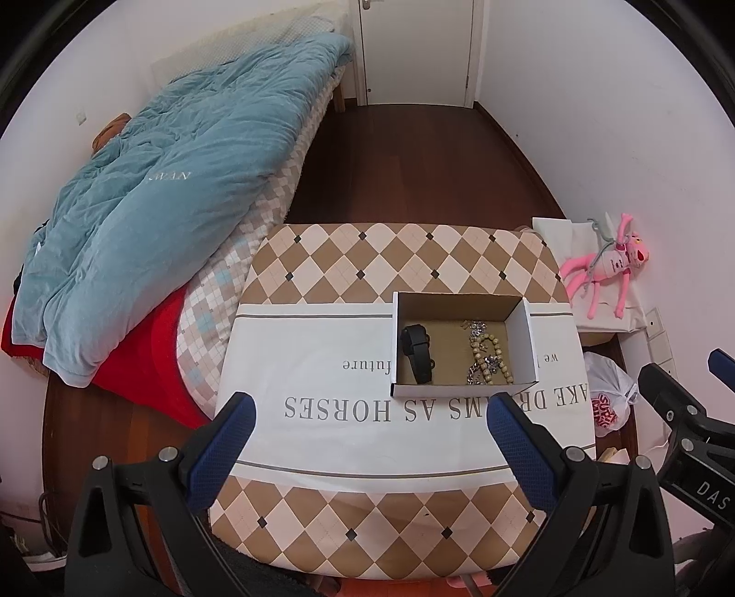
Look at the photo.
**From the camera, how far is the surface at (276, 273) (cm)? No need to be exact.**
47 cm

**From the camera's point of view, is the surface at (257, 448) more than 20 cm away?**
yes

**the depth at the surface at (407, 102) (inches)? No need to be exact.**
70 in

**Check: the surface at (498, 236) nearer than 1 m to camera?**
yes

